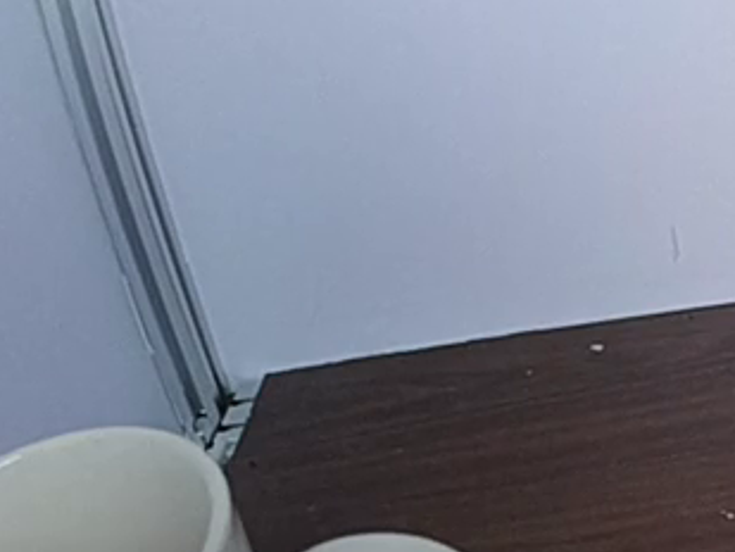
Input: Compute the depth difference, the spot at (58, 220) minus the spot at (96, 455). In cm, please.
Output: 23.8
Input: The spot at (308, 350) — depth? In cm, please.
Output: 50.9
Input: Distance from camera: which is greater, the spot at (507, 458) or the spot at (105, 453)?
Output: spot at (507, 458)
